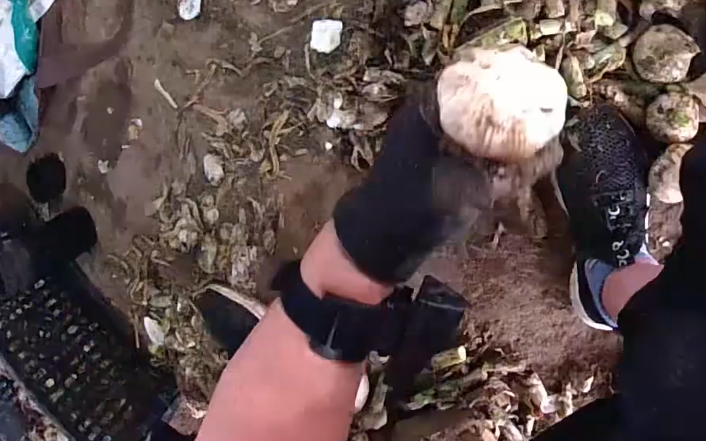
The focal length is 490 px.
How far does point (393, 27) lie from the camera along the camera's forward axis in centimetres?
44.4

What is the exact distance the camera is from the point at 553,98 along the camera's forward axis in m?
0.190

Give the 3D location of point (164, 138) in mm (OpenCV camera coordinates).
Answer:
(-243, -95, 578)

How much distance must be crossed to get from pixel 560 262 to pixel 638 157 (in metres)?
0.142

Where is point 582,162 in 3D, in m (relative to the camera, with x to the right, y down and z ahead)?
(0.199, -0.051, 0.389)

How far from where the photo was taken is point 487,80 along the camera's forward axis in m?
0.191

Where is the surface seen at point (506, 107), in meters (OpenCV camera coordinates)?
(0.061, -0.046, 0.187)

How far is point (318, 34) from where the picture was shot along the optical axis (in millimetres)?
476

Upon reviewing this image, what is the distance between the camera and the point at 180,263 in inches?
23.79

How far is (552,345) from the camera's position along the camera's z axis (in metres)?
0.514

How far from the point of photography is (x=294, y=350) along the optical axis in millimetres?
265

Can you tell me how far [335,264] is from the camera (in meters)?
0.258

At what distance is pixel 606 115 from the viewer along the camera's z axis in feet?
1.272
